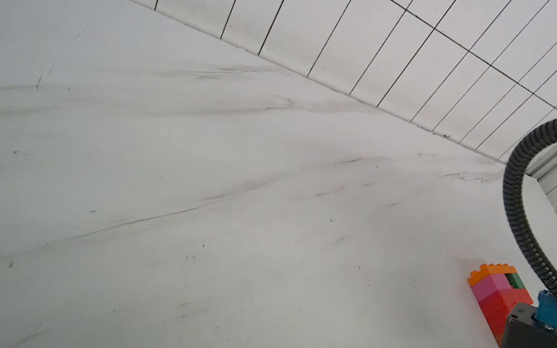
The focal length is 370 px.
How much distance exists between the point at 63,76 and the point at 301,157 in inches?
8.52

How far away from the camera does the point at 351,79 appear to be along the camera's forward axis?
565 mm

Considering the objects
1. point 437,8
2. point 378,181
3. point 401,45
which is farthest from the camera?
point 401,45

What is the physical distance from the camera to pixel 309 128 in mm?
457

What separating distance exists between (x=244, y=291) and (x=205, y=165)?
115mm

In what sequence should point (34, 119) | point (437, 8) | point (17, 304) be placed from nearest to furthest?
point (17, 304)
point (34, 119)
point (437, 8)

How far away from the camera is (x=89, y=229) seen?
0.893ft

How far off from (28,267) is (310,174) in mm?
244

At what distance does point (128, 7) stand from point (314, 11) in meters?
0.212

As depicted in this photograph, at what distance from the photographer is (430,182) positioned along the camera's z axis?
0.520 m

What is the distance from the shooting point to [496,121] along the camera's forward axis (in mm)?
641

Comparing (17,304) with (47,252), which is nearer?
(17,304)

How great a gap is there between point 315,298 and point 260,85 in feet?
0.840

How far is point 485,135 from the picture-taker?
66.2cm

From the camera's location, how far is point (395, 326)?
329 mm

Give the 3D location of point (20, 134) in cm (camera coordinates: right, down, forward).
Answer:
(-16.9, -2.4, 29.5)

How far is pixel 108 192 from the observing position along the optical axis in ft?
0.969

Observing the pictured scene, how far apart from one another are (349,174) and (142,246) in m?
0.243

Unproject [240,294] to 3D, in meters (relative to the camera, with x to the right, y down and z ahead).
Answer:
(-0.026, 0.084, 0.287)

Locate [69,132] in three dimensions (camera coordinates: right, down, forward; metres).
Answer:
(-0.148, -0.027, 0.312)

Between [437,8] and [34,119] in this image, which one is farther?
[437,8]

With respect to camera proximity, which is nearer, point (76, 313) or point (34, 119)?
point (76, 313)

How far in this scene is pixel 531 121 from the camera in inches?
25.52
